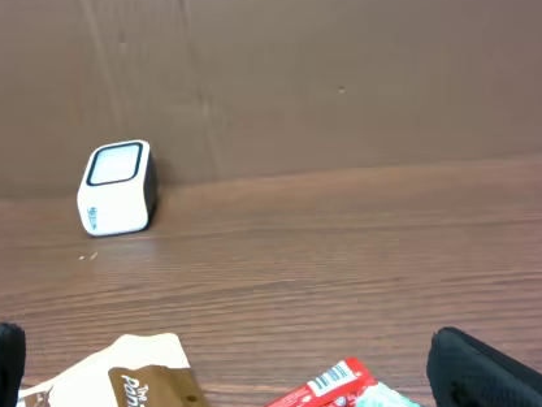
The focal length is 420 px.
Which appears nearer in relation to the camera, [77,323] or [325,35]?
[77,323]

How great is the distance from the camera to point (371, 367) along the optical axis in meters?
0.317

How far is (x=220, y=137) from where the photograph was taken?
629 mm

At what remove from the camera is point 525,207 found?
481 mm

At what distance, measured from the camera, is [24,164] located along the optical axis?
695mm

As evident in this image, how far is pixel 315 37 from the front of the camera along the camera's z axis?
55.0cm

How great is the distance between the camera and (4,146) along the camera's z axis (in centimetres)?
68.2

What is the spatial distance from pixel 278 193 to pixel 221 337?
0.273m

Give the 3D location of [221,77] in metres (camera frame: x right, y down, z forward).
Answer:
(-0.071, -0.178, 0.587)

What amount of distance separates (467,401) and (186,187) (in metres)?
0.594

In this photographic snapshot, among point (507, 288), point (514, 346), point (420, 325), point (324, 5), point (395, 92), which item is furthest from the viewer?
point (395, 92)

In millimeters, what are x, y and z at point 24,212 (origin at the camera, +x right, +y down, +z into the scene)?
(-405, 15, 653)

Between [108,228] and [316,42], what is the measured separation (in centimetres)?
36.6

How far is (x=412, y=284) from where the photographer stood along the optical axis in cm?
39.2

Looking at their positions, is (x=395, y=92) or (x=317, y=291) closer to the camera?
(x=317, y=291)

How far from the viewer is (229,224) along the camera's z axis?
531mm

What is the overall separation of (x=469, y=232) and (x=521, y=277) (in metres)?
0.079

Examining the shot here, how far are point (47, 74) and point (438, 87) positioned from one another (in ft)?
1.850

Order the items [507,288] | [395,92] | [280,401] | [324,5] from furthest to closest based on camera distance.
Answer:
[395,92]
[324,5]
[507,288]
[280,401]

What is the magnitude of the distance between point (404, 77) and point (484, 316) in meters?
0.331

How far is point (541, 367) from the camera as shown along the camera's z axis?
30.3 cm

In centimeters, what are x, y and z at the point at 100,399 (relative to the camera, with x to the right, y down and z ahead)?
(-11.3, 13.0, 27.1)

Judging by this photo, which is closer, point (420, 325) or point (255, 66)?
point (420, 325)
